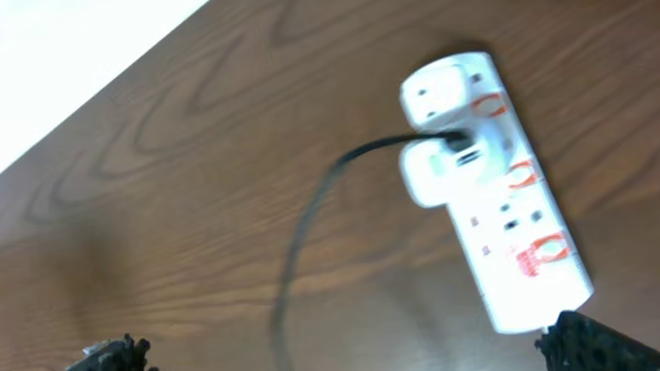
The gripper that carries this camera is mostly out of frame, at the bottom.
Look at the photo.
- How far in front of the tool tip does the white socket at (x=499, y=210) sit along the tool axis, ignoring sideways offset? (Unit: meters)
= 0.195
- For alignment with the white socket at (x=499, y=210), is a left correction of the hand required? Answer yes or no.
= No
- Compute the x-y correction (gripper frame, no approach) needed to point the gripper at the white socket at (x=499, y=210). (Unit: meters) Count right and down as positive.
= 0.120, 0.052
